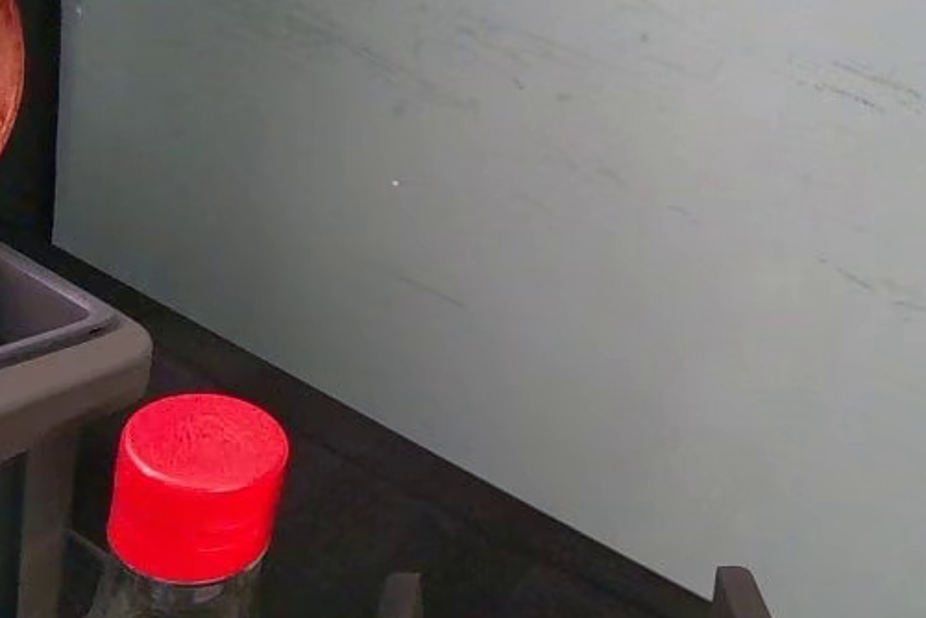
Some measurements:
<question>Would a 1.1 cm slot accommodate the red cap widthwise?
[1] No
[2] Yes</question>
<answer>[1] No</answer>
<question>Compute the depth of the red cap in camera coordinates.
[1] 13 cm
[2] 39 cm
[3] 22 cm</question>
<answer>[1] 13 cm</answer>
